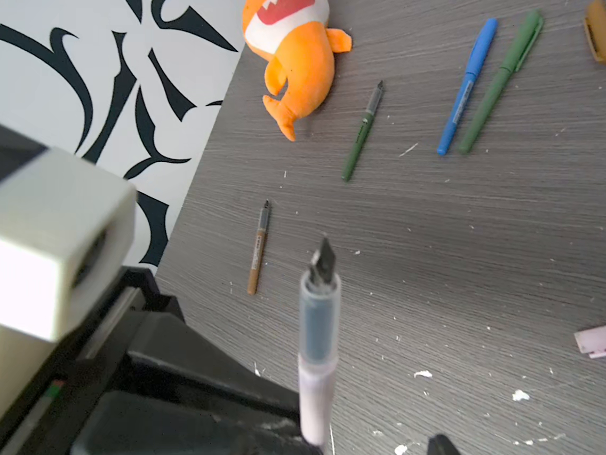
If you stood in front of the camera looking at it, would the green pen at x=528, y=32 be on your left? yes
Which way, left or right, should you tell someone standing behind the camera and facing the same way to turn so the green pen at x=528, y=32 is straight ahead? right
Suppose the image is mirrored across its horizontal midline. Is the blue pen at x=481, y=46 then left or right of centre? right
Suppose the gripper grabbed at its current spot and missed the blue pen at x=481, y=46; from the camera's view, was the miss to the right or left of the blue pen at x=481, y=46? left
